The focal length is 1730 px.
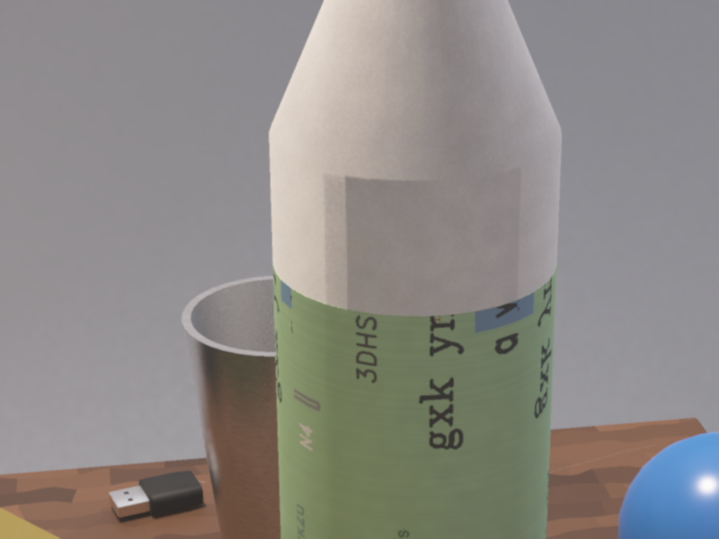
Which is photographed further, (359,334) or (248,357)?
(248,357)

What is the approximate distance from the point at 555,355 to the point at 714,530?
1.694m

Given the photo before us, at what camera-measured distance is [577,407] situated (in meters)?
2.075

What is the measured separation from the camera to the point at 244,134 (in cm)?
303.2

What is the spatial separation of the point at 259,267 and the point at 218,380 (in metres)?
1.916

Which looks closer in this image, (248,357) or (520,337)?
(520,337)

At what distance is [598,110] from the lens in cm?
314.3

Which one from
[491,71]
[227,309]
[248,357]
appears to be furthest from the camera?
[227,309]

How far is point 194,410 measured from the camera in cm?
207.7

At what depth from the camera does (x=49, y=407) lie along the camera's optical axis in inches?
82.13

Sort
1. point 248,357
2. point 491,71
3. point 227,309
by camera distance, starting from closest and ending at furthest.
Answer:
point 491,71 < point 248,357 < point 227,309

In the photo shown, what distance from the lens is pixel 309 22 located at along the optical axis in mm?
3721

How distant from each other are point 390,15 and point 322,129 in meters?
0.033

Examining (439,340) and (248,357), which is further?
(248,357)

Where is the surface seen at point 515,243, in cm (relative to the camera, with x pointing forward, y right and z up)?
(43.1, 3.9, 0.6)

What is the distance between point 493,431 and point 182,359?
5.829ft

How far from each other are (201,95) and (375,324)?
2848 mm

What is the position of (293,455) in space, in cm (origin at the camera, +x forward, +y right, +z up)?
(46.6, -1.8, -5.0)

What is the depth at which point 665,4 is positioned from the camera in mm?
3838

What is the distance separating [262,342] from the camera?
0.618 metres

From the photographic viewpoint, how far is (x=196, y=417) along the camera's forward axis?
6.757 feet

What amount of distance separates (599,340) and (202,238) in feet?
2.161

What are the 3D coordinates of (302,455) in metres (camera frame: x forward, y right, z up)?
(0.462, -0.015, -0.050)
